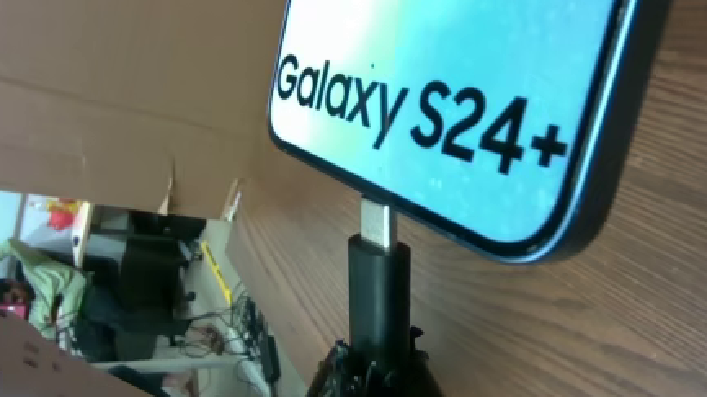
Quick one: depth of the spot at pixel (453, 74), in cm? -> About 6.8 cm
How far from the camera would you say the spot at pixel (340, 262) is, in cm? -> About 60.3 cm
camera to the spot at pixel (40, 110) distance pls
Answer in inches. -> About 28.1 in
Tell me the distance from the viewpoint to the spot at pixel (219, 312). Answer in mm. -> About 3133 mm
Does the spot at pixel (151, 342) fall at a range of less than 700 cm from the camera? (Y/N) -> Y
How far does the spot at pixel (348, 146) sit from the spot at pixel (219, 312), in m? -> About 3.210 m
